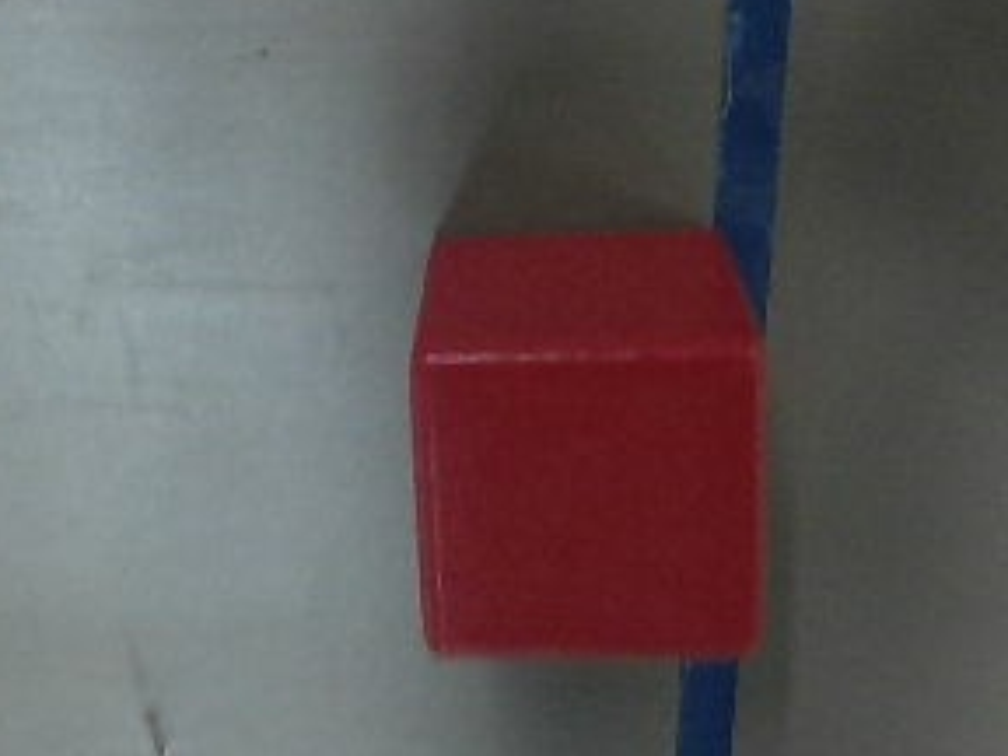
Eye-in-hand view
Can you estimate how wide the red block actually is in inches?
1.8 inches

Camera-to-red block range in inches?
8.6 inches

